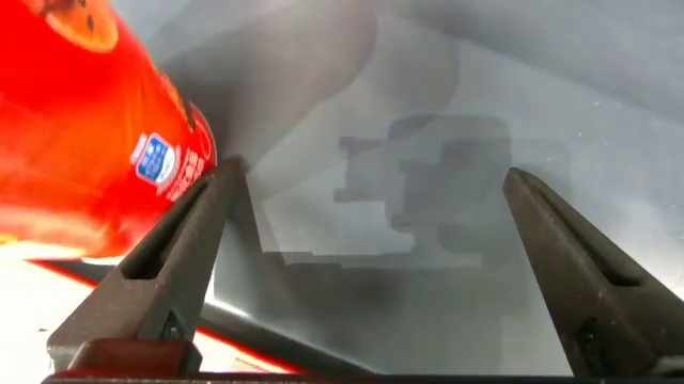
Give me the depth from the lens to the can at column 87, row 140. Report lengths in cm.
7.3 cm
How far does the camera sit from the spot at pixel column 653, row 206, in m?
0.143 m
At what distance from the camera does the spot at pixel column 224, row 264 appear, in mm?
133 mm
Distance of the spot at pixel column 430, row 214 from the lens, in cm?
13.8 cm
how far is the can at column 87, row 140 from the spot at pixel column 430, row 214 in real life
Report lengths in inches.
4.4 in
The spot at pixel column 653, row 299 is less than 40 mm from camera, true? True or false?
false
